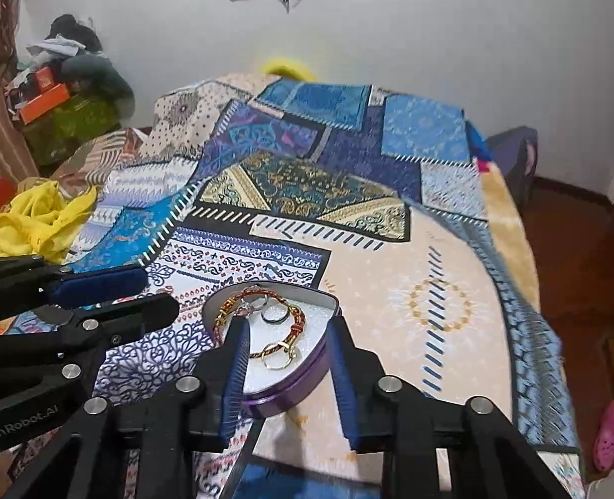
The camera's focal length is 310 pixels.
- depth check: the purple heart-shaped tin seen at (308,372) vs the yellow cloth seen at (34,219), which is farther
- The yellow cloth.
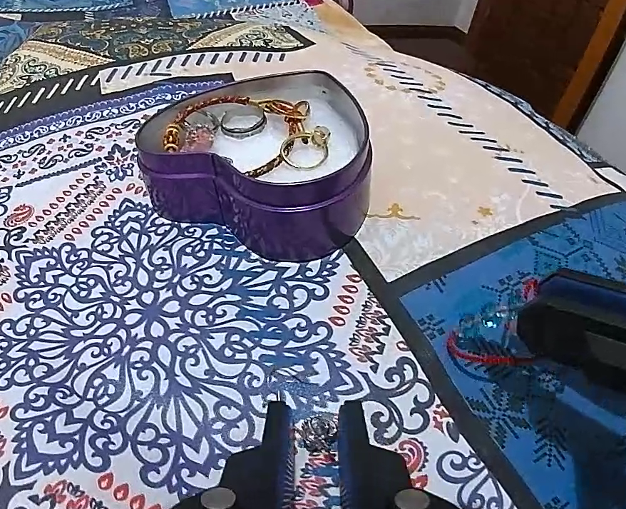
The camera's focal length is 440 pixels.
- depth check: the patchwork bedspread seen at (146,315) vs the bed seen at (459,145), which is farther
- The bed.
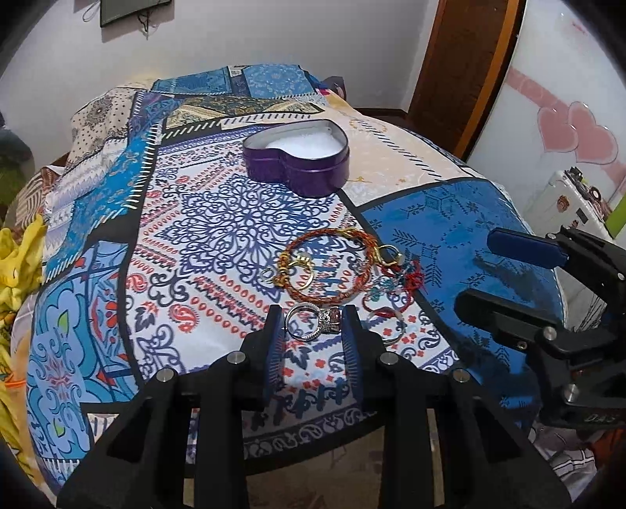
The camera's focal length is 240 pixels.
- depth check: the spot at (298,409) vs the heart-shaped tin seen at (297,159), which is farther
- The heart-shaped tin seen at (297,159).
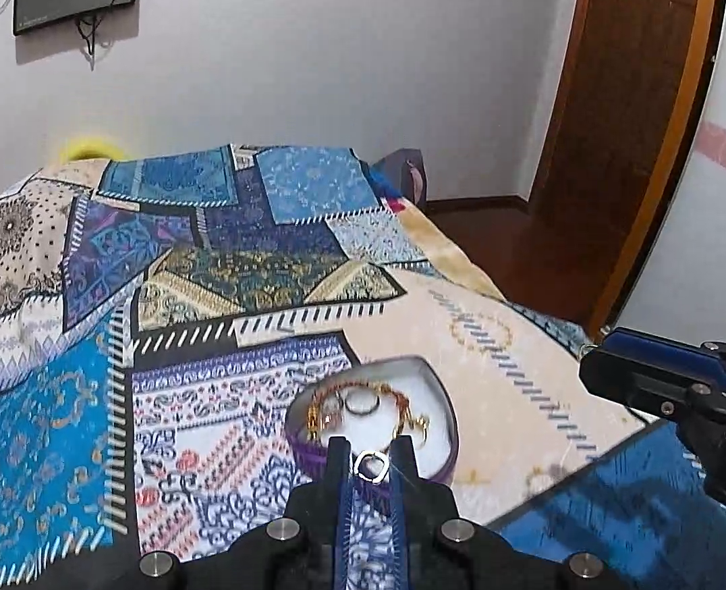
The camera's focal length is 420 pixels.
- depth check: the bedspread seen at (210,383) vs the purple heart-shaped jewelry box seen at (442,413), which is farther
- The bedspread.
